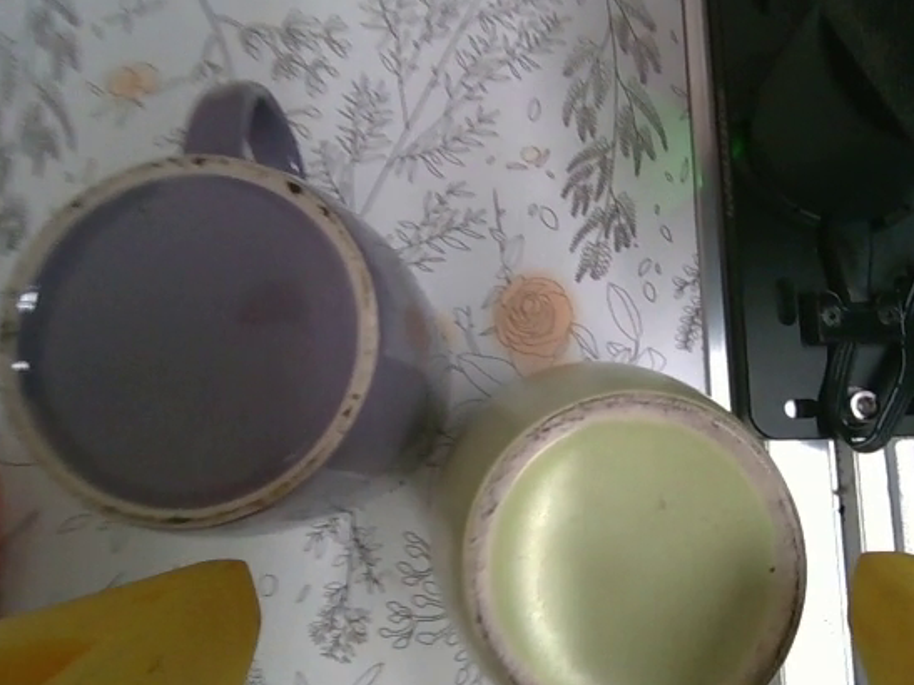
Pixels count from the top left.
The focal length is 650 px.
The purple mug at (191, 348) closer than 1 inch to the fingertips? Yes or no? no
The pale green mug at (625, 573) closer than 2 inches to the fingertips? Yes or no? yes
